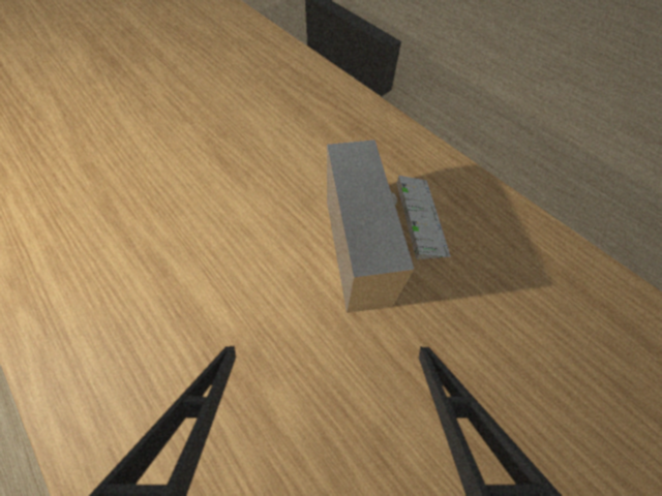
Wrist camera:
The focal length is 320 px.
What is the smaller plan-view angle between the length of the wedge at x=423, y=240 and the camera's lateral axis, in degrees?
approximately 84°
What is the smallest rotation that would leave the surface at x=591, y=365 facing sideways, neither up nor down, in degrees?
approximately 90°
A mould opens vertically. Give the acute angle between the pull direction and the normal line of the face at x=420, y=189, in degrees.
approximately 20°
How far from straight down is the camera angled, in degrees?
approximately 29°
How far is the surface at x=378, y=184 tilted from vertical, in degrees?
approximately 90°
